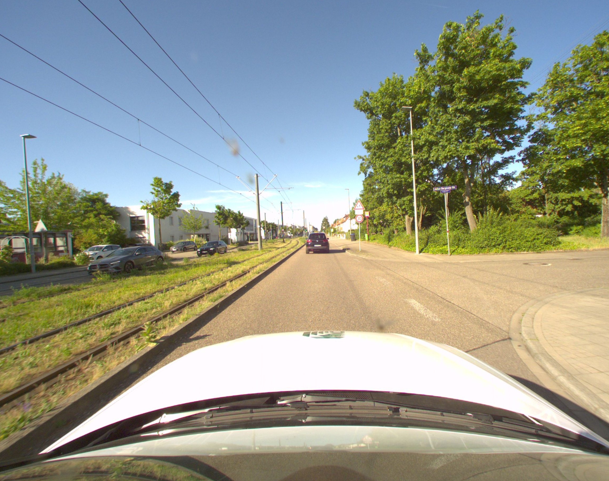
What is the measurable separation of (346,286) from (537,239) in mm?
12785

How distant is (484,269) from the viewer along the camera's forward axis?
9.10 meters

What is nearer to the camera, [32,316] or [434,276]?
[32,316]

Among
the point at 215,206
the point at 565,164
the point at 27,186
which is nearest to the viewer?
the point at 565,164

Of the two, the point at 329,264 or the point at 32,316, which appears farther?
the point at 329,264

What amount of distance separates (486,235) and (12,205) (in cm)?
3033

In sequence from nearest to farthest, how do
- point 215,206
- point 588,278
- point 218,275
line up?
point 588,278 < point 218,275 < point 215,206

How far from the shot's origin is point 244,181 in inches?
1038

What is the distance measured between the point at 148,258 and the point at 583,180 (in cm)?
2644

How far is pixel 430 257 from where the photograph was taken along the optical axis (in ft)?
44.3

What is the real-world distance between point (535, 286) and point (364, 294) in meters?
4.42

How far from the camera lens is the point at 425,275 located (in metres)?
8.69

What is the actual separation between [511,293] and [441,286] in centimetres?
153

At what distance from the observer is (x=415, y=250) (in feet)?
51.0

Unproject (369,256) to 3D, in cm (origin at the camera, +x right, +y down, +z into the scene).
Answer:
(399, 93, 1532)

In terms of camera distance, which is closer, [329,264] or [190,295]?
[190,295]

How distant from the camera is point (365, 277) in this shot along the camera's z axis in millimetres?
8646

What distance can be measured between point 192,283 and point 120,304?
2.48 meters

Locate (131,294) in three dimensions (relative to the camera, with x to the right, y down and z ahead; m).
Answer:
(-4.62, 1.42, 7.27)

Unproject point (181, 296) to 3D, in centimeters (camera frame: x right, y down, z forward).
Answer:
(-309, 139, 676)

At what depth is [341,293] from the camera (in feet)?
21.7

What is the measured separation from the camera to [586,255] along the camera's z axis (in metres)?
11.0

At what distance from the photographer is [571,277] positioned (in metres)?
7.01
